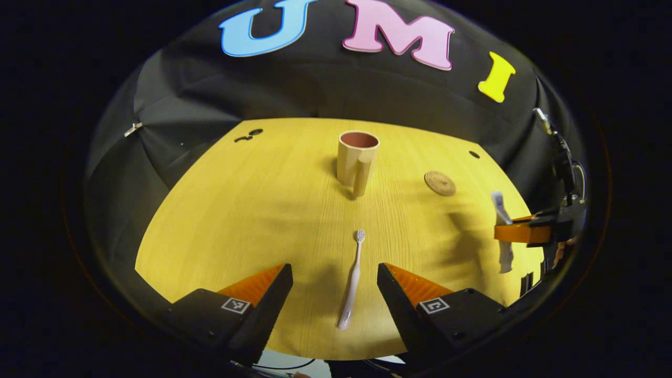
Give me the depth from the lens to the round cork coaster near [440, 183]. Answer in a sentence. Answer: In this image, the depth of the round cork coaster near [440, 183] is roughly 36.2 centimetres.
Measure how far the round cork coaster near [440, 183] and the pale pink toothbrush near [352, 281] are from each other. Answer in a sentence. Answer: The pale pink toothbrush near [352, 281] lies at a distance from the round cork coaster near [440, 183] of about 33.3 centimetres.
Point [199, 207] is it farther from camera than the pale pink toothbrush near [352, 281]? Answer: yes
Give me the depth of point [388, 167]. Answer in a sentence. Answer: Looking through the camera, point [388, 167] is about 39.1 centimetres away.
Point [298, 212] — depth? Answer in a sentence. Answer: The camera is separated from point [298, 212] by 28.1 centimetres.
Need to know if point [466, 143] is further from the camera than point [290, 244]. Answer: yes
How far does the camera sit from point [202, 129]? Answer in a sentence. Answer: The picture puts point [202, 129] at a depth of 49.0 centimetres.
